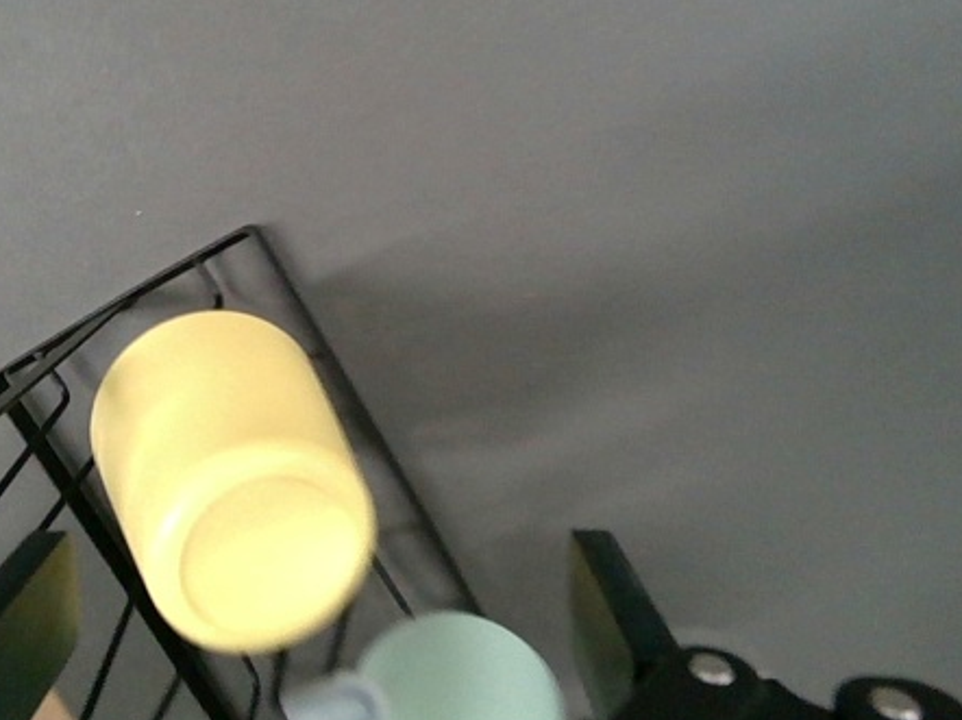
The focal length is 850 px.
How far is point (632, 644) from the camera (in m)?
0.113
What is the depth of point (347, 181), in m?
0.338
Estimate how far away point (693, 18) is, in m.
0.322
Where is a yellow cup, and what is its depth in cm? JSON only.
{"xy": [240, 499], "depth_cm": 20.0}
